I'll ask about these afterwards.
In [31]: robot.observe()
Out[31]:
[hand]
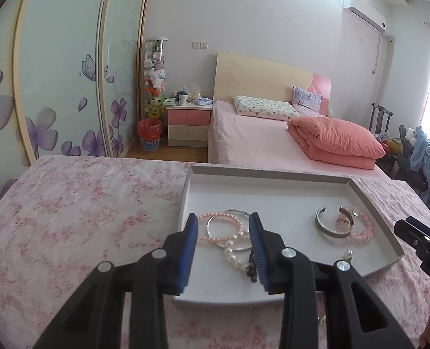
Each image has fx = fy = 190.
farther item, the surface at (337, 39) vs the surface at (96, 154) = surface at (337, 39)
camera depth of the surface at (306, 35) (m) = 1.6
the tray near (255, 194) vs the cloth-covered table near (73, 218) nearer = cloth-covered table
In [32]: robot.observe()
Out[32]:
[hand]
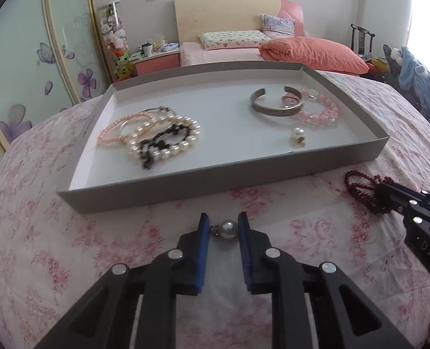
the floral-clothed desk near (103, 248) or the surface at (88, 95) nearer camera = floral-clothed desk near (103, 248)
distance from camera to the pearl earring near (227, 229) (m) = 0.1
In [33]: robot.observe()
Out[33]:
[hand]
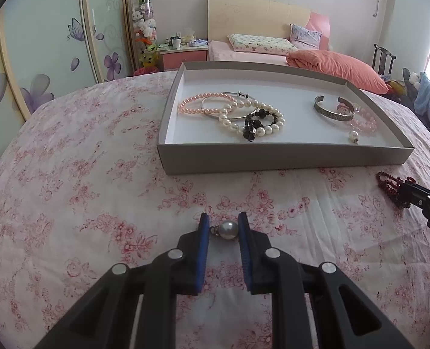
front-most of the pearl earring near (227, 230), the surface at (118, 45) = pearl earring near (227, 230)
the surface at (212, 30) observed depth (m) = 1.5
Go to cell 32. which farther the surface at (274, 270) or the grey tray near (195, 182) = grey tray near (195, 182)
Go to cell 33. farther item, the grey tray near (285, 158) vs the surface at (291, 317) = grey tray near (285, 158)
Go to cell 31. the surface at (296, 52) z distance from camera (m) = 1.7
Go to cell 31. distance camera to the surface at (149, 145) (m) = 1.8
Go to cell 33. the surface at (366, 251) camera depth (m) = 0.1
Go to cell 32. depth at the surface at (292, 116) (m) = 0.2
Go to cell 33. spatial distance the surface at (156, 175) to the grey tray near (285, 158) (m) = 0.1
